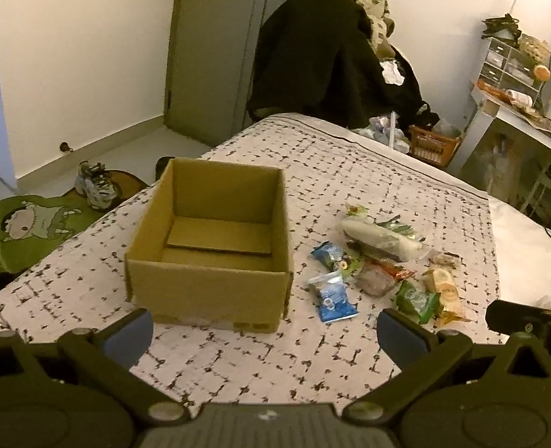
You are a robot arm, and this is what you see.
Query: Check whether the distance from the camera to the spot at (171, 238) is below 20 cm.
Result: Nope.
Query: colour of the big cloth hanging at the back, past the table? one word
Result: Black
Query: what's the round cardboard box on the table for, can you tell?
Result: The cardboard box is rectangular, not round, and its purpose isn't clear since it looks empty.
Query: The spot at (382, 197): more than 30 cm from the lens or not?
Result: Yep.
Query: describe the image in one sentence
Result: A gripper camera view of a table with a floral-patterned cover, holding an empty open cardboard box and a cluster of small snack-like packets, with household clutter behind.
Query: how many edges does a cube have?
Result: 12 edges
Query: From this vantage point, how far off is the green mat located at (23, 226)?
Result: About 100.8 cm.
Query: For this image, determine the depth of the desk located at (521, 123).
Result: The camera is 67.5 cm from the desk located at (521, 123).
